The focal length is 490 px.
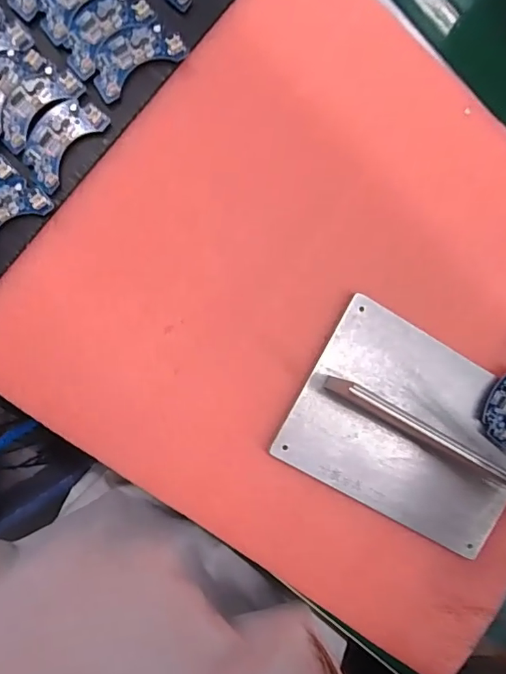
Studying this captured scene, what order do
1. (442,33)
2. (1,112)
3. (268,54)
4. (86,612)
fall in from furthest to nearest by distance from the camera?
1. (442,33)
2. (268,54)
3. (1,112)
4. (86,612)

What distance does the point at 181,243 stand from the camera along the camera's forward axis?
369mm

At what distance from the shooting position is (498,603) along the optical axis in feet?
1.378

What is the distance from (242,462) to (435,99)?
312 mm

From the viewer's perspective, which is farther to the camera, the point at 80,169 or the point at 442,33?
the point at 442,33

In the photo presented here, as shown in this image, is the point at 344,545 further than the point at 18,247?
Yes

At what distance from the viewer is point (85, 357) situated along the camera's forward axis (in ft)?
1.186

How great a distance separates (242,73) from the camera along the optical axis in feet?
1.238

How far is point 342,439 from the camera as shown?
0.382 meters

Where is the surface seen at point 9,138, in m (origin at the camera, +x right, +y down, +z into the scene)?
(-0.163, -0.130, 0.341)

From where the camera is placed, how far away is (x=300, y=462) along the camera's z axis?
1.240ft

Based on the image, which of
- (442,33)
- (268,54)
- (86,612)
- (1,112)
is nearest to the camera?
(86,612)

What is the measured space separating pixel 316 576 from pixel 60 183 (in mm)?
360

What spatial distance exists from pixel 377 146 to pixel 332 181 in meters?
0.043

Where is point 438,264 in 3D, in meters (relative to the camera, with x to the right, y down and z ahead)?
(0.147, -0.055, 0.412)

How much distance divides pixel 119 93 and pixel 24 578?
322 millimetres

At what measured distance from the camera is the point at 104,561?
0.319 meters

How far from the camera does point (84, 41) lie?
35.0cm

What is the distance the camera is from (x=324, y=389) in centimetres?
37.9

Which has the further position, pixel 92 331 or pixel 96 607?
pixel 92 331

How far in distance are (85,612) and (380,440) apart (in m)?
0.245

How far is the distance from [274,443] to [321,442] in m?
0.037

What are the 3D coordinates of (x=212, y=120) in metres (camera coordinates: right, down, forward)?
(-0.030, -0.152, 0.373)
